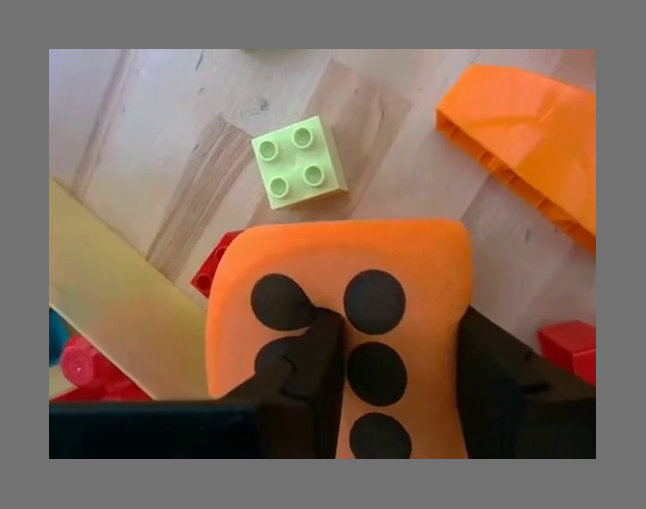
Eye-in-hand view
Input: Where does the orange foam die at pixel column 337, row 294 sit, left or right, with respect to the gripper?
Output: left
